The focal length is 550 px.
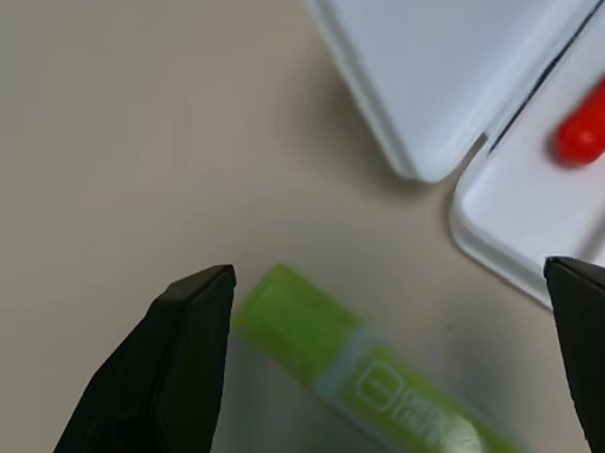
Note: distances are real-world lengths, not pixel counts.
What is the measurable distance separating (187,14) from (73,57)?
47 millimetres

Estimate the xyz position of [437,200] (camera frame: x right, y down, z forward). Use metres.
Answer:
(0.043, -0.008, 0.174)

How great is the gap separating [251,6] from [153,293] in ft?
0.38

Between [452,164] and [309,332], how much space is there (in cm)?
6.4

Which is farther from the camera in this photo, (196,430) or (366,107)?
(366,107)

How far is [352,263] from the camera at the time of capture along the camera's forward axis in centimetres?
17.2

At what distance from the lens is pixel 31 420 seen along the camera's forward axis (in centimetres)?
17.1

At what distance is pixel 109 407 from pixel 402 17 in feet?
0.34

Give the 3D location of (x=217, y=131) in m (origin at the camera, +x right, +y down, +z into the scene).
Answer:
(-0.029, -0.033, 0.198)

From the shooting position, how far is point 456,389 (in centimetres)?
15.3

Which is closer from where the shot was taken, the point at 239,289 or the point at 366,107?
the point at 366,107

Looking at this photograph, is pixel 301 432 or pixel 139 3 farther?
pixel 139 3

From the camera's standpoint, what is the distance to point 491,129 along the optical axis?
0.17m

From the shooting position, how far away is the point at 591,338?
0.312ft

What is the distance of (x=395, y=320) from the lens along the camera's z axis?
163 millimetres

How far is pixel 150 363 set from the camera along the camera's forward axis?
3.32 inches

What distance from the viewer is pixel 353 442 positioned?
151 millimetres

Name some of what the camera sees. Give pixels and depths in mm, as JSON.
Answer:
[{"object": "green stick", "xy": [384, 395], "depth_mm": 146}]
